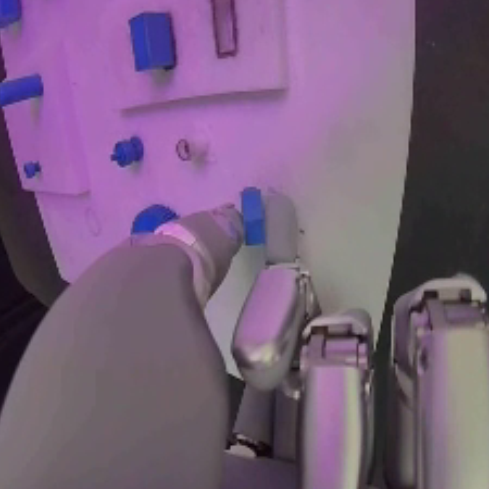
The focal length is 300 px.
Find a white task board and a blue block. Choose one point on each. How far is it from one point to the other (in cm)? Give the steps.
White task board: pixel (303, 98), depth ≈ 11.7 cm
Blue block: pixel (151, 33), depth ≈ 11.9 cm
Gap across the image ≈ 7.5 cm
Depth gap = 11.9 - 11.7 = 0.2 cm
Distance = √(gap across the image² + depth gap²) = √(7.5² + 0.2²) = 7.5 cm
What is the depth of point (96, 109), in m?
0.20
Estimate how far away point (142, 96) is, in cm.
15.9
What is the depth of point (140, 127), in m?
0.18
